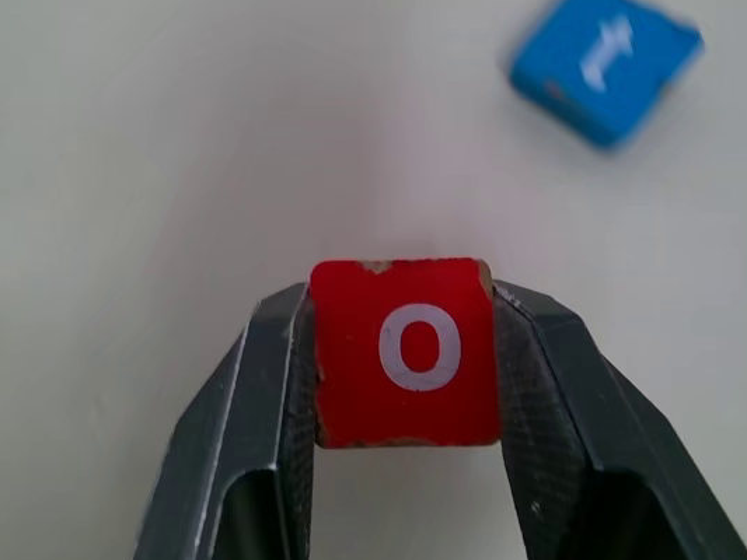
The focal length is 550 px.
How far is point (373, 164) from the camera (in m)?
0.132
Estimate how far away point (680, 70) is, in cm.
12.3
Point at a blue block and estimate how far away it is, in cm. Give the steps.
Pixel: (601, 59)
Opposite edges: (558, 115), (645, 6)
Size in pixels = sqrt((645 - 558)^2 + (115 - 6)^2) = 139 px
Physical size ≈ 3.2 cm
Distance = focal length * physical size / size in pixels = 550 * 3.2 / 139 = 12.7 cm
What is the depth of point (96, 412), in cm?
12.1
